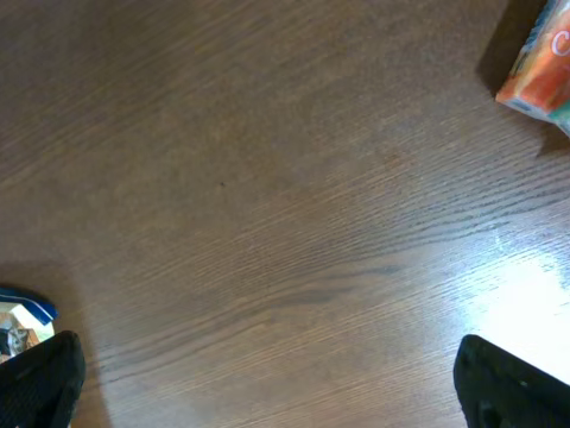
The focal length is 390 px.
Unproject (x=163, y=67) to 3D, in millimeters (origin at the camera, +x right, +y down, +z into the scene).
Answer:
(-82, -98, 254)

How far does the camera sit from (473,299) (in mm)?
273

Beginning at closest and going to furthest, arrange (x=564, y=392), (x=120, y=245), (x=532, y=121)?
1. (x=564, y=392)
2. (x=532, y=121)
3. (x=120, y=245)

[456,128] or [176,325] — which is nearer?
[456,128]

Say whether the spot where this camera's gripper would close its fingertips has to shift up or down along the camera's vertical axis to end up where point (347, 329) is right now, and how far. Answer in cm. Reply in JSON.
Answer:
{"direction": "down", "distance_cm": 5.0}

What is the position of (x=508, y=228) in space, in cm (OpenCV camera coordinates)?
(14.8, 1.0, 26.1)

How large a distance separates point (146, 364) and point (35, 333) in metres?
0.09

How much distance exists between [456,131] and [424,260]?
0.09m

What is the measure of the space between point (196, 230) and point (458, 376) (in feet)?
0.69

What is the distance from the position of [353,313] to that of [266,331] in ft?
0.21

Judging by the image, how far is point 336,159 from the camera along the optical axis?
10.20 inches

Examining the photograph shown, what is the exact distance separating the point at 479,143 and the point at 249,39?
0.530ft

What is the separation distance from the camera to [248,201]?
26.9 centimetres

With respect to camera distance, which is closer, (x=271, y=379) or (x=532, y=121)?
(x=532, y=121)

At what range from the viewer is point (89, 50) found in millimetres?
254

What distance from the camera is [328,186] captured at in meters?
0.26

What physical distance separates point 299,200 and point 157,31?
5.78 inches

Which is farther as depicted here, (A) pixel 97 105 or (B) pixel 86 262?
(B) pixel 86 262

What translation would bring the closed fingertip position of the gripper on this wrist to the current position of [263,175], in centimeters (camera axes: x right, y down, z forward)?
(-1.1, -6.1, 17.0)

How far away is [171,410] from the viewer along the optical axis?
310 mm

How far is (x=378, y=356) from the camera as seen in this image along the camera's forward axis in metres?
0.29

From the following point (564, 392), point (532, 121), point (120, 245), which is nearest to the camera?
point (564, 392)

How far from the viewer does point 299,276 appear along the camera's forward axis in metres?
0.28

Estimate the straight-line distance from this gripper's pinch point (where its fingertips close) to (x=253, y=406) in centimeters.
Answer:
24.0

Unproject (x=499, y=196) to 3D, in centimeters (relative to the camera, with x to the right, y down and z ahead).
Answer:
(14.0, -1.1, 25.8)

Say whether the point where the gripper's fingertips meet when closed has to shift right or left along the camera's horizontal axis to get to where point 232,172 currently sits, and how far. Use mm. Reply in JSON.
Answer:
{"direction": "left", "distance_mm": 32}

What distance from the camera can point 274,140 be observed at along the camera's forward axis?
0.851ft
